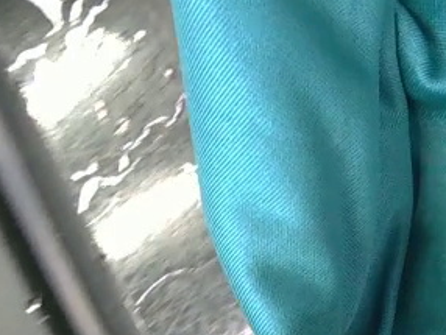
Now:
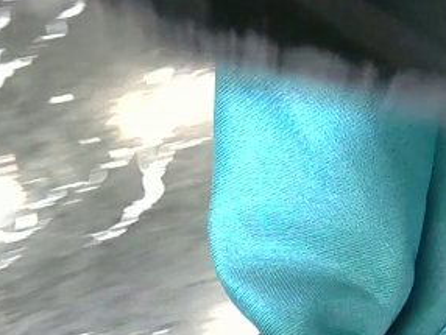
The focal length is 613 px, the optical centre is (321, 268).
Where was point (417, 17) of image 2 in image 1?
moved
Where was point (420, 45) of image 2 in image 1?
moved
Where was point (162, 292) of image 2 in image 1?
hidden
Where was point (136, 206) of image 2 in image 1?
hidden
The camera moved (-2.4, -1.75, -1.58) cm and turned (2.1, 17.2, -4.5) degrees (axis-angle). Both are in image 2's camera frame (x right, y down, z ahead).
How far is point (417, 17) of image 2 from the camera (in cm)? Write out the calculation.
Same point in image 1: it moved, so can't triangulate
Estimated depth ≈ 6.0 cm
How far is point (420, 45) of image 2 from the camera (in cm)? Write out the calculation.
Same point in image 1: it moved, so can't triangulate
Estimated depth ≈ 6.4 cm
